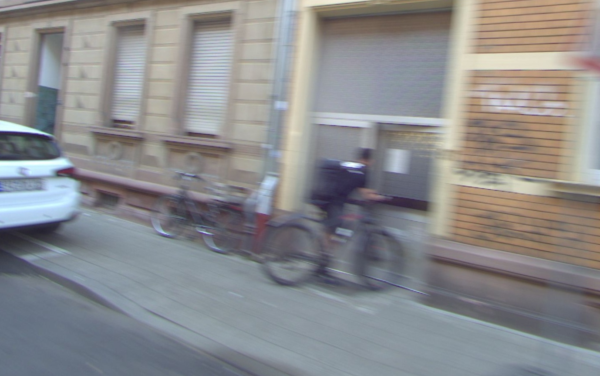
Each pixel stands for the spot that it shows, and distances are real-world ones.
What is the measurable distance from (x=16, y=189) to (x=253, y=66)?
339 centimetres

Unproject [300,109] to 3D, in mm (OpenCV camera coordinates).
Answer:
(16, -1073, 6055)

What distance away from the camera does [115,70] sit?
8569 mm

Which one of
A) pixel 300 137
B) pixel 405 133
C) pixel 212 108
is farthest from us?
pixel 212 108

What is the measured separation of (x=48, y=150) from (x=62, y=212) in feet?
2.52

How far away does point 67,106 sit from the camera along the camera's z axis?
9217mm

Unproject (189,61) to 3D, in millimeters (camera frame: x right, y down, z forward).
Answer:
(-1889, -2080, 7385)

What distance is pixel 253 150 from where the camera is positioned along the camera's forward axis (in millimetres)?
6452

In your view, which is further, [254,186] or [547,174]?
[254,186]

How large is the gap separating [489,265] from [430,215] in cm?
95

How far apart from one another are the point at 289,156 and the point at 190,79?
2.59 meters

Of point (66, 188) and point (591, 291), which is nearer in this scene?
point (591, 291)

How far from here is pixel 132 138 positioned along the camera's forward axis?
791cm

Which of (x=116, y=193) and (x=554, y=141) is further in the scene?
(x=116, y=193)

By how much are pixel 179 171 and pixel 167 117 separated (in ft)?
3.15

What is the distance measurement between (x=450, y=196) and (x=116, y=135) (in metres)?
6.20

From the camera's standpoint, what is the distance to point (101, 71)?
27.9ft

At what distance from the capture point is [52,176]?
542cm

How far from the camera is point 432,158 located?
5.24m

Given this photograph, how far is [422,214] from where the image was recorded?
534 centimetres

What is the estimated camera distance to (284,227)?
499 cm

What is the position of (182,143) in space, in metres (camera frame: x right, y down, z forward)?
(-1.94, -0.71, 7.18)

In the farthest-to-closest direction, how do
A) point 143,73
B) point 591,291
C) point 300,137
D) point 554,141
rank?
point 143,73 → point 300,137 → point 554,141 → point 591,291
